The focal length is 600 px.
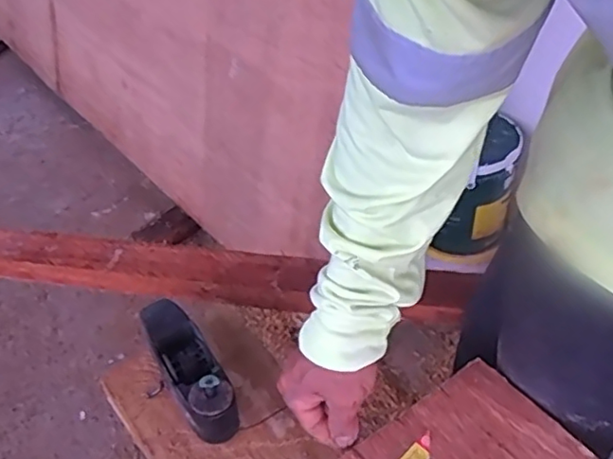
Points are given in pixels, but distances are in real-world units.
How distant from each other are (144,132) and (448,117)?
49.37 inches

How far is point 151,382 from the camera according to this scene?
0.558 meters

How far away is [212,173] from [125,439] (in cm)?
57.0

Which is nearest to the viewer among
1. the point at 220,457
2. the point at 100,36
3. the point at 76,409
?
the point at 220,457

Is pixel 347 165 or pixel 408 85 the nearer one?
pixel 408 85

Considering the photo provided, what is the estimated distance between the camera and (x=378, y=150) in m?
0.392

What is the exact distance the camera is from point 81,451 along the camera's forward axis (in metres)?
1.071

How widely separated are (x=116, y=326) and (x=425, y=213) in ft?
3.350

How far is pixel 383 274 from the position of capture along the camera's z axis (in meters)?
0.451

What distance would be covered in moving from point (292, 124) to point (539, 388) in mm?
712

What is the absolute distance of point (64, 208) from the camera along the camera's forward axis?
1.602 meters

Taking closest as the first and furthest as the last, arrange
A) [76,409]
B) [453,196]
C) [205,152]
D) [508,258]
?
1. [453,196]
2. [508,258]
3. [76,409]
4. [205,152]

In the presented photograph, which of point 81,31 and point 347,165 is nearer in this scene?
point 347,165

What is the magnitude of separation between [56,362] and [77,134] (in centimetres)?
90.7

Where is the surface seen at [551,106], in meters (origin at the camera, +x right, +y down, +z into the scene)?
(0.182, -0.091, 0.451)

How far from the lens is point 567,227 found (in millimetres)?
455

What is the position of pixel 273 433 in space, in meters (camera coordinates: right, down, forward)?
(-0.029, 0.179, 0.520)

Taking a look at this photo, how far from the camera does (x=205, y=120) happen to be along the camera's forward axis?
4.212 feet

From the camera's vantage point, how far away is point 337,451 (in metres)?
0.503

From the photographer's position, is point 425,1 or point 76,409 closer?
point 425,1

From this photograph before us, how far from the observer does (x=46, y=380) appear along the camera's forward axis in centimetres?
118.8

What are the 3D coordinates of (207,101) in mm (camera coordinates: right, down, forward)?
(-209, -271, 1262)

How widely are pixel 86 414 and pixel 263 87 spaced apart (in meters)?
0.704
